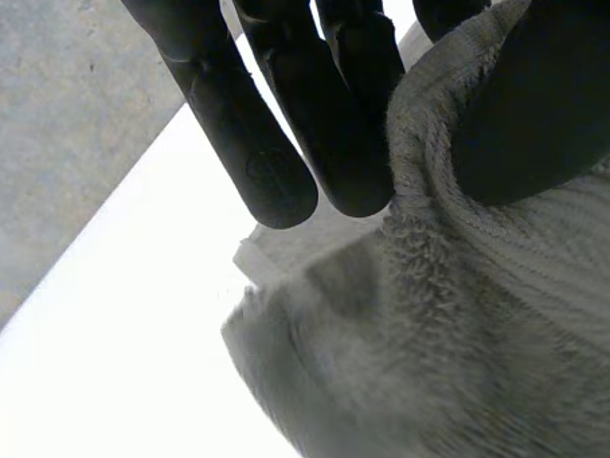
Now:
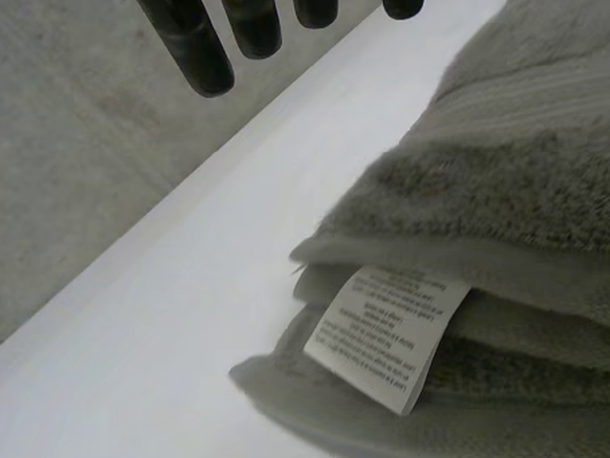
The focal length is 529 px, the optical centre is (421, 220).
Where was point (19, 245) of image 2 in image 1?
[156, 49]
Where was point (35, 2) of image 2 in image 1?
out of view
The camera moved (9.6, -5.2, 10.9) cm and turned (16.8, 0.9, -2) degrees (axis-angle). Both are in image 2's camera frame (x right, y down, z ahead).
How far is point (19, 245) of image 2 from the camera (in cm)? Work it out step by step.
Match in image 1: (156, 49)
Lens distortion: small
Corrected for the turn = (156, 49) rotated by (-16.8, -0.9, 2) degrees = (163, 200)
Parallax in x = 163 - 19 = 144 px
Pixels from centre = 163 - 421 = -258 px
Depth = (focal length * move right - pixels from centre * move ahead) / parallax = (529 * 9.6 - (-258) * 10.9) / 144 = (5078.4 - (-2812.2)) / 144 = 7890.6 / 144 = 54.8 cm
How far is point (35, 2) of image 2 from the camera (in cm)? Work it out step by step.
Match in image 1: out of view, so can't triangulate
Depth by eye ≈ 53.7 cm
